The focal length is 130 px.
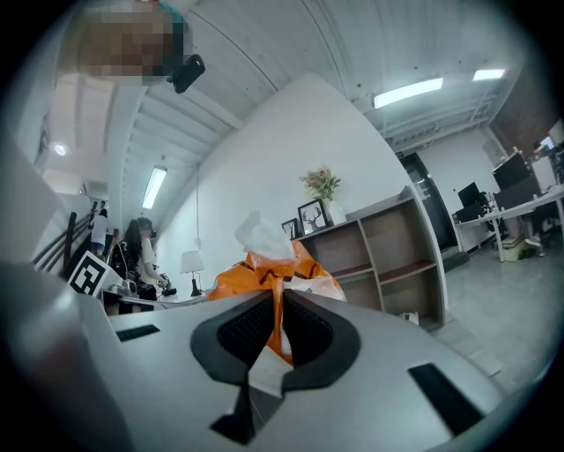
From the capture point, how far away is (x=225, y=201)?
1326 mm

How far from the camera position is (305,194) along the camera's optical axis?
2.680 feet

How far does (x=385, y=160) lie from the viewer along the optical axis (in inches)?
22.40

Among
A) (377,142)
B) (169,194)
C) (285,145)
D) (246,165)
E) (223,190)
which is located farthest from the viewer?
(169,194)

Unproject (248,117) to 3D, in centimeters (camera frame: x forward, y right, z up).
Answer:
(140.5, -42.1, 135.7)

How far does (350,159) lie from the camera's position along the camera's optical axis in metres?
0.681

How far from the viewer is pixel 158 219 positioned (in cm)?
287.4

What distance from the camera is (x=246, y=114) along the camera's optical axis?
1.431 metres

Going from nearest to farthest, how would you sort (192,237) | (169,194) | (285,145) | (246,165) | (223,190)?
(285,145) < (246,165) < (223,190) < (192,237) < (169,194)

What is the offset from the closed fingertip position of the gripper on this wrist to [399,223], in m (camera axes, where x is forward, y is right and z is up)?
(0.404, 0.564, 0.056)

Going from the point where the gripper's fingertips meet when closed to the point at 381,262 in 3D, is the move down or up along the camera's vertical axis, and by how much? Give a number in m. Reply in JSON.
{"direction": "down", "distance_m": 0.129}

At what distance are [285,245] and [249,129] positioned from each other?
1.684 m

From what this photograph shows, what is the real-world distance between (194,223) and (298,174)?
1.651 m

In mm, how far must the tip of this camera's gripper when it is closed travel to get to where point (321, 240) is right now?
653

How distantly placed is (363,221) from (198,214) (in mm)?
1896

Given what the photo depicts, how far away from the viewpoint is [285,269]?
11.0 centimetres

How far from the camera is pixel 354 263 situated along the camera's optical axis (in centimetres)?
60.5

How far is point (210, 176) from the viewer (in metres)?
1.669

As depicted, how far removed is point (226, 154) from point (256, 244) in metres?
1.816

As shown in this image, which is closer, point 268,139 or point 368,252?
point 368,252

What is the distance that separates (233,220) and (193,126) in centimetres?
153.8

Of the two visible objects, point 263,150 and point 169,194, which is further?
point 169,194

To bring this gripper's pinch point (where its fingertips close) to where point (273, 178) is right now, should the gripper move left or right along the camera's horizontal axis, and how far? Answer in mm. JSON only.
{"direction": "left", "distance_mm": 57}

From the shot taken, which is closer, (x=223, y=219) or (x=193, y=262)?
(x=193, y=262)

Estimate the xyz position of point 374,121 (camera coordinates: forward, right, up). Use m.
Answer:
(1.738, 1.644, 1.841)

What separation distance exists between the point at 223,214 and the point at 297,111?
3.960 feet

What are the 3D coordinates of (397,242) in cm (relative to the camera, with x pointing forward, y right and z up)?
(50.8, 53.9, -8.4)
